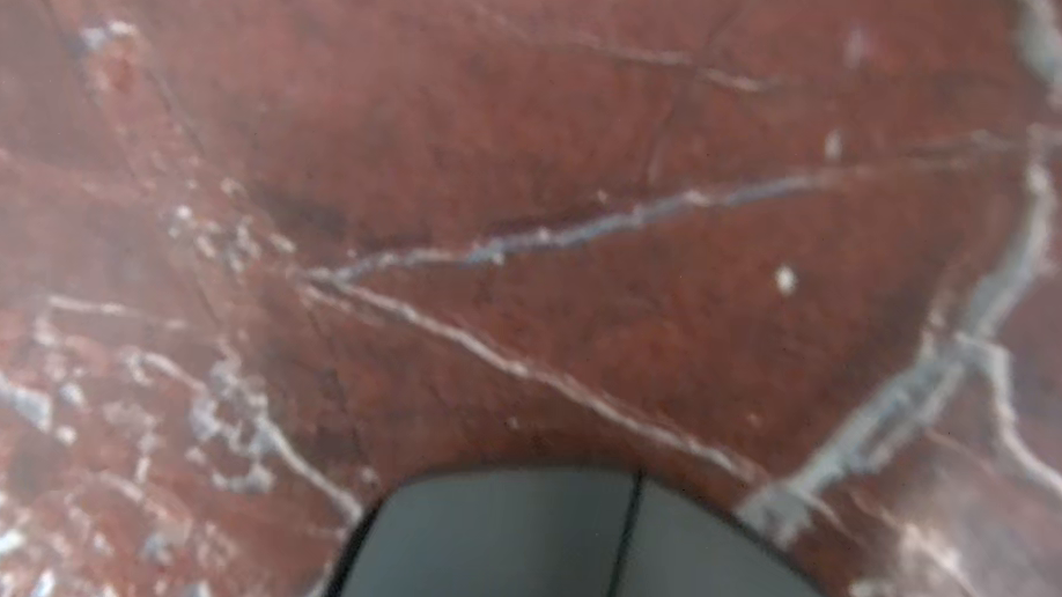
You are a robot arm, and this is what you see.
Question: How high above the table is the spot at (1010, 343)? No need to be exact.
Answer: 0 in

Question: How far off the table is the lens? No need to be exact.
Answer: 3 in

